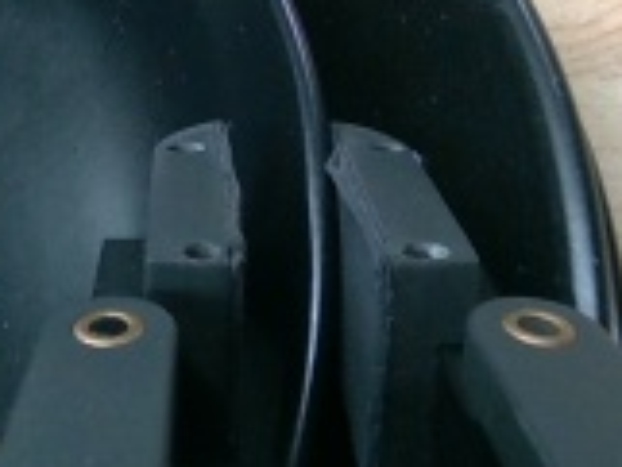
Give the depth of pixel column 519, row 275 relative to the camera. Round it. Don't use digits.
four inches

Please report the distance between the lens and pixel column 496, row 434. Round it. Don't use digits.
three inches

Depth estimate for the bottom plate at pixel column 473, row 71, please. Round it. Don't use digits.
four inches

